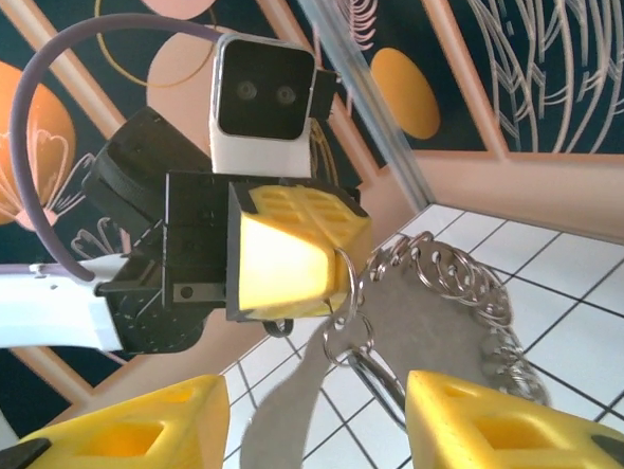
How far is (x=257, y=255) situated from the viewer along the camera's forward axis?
14.0cm

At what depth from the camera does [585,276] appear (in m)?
0.50

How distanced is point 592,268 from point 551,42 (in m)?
0.27

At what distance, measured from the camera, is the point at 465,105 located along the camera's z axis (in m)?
0.63

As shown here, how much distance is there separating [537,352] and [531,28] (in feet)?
1.18

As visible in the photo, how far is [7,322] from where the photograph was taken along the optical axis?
29.2 centimetres

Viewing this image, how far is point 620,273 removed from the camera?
0.48 m

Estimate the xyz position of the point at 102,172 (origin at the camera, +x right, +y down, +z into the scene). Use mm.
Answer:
(-127, -38, 251)

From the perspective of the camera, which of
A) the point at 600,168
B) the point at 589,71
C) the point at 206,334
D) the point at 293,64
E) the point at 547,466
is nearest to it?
the point at 547,466

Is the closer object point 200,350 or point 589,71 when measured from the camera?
point 589,71

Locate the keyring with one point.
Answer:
(465, 289)

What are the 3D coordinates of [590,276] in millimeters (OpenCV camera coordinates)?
(334, 51, 499)

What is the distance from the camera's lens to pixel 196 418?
7.1 cm

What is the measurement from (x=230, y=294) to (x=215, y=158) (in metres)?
0.07

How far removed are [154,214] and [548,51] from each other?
1.500ft

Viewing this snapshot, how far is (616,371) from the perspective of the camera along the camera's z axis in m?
0.40

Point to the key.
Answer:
(386,384)

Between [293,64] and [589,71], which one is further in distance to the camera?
[589,71]

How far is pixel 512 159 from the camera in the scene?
24.55 inches
